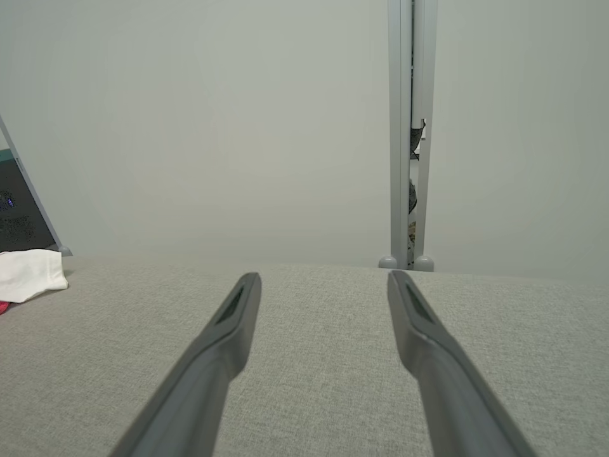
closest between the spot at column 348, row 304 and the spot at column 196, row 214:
the spot at column 348, row 304
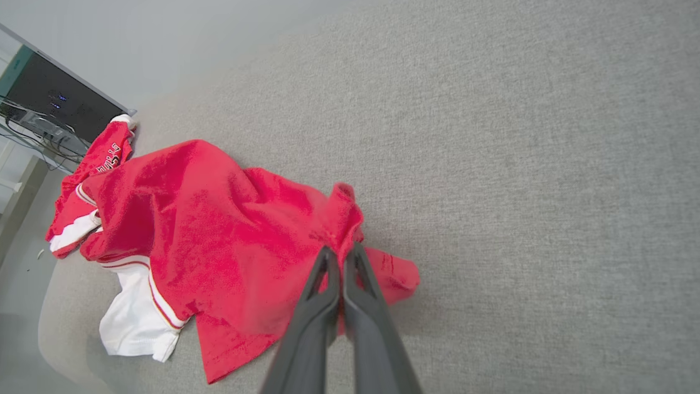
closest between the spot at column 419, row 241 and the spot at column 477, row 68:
the spot at column 419, row 241
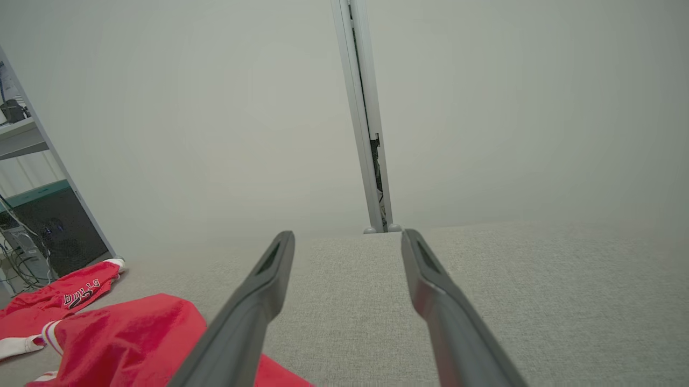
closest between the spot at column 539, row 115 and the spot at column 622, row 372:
the spot at column 622, row 372
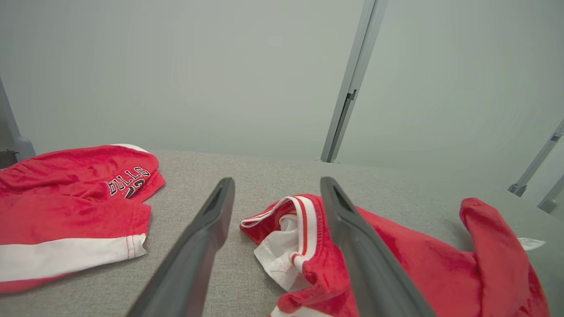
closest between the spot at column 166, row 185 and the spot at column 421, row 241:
the spot at column 421, row 241
